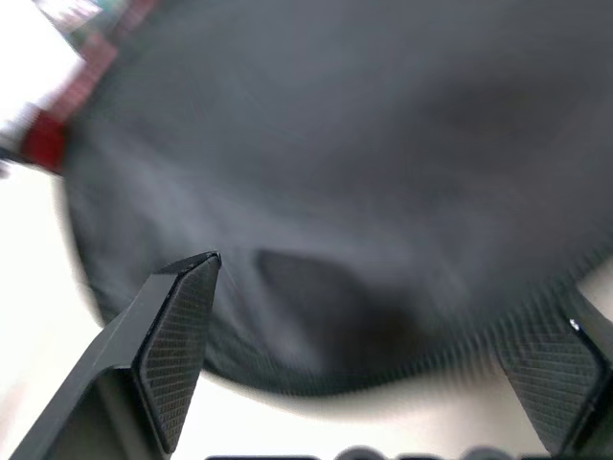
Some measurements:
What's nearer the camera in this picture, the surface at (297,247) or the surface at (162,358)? surface at (162,358)
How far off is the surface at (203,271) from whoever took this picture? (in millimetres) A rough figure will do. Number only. 93
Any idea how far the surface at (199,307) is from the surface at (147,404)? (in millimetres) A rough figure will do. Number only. 28
